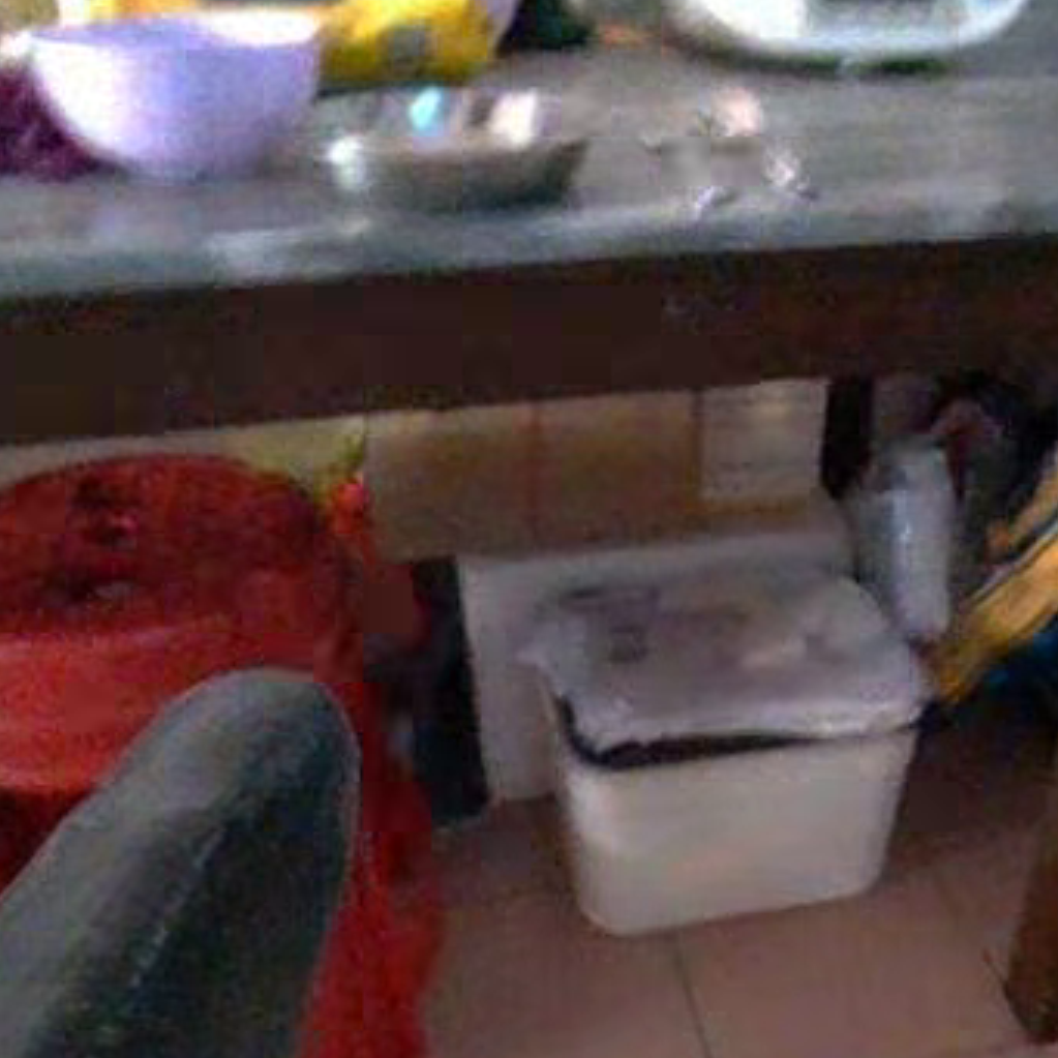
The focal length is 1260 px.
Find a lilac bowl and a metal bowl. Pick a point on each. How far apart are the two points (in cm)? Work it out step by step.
Lilac bowl: at (119, 100), depth ≈ 57.8 cm
Metal bowl: at (429, 147), depth ≈ 55.0 cm
Gap across the image ≈ 15.4 cm
Depth gap = 57.8 - 55.0 = 2.8 cm
Straight-line distance = √(gap across the image² + depth gap²) = √(15.4² + 2.8²) = 15.7 cm
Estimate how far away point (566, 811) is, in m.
1.103
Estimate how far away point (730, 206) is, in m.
0.575
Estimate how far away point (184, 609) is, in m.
0.795
